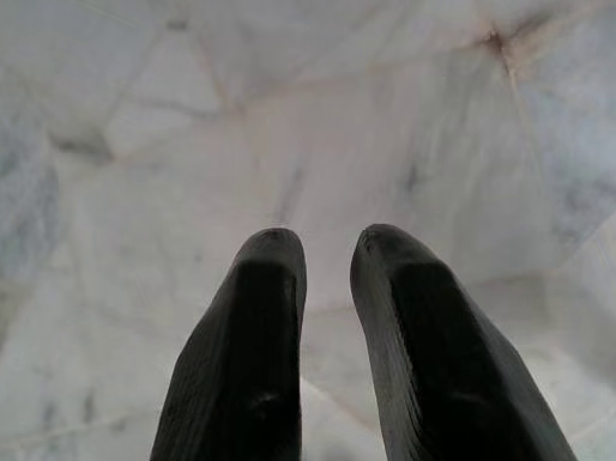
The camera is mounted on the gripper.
What distance separates the spot at (483, 101) from the camera (inches)? Reply in plain English.
26.2 inches from the camera.
what is distance of the spot at (132, 364) to the camera
Use inches. Reply in plain English.
About 31.4 inches from the camera.
What's the depth of the spot at (188, 169) in this frame (inches)? Reply in plain English.
It's roughly 30.9 inches from the lens.
Range to the spot at (610, 234) (inches)? Reply in plain English.
It's 25.0 inches away.
is the spot at (17, 384) behind the spot at (555, 153) depth-wise
Reply YES or NO.
YES
Could you estimate how far the spot at (577, 419) is from the camera (inches)? Reply in plain English.
25.2 inches.
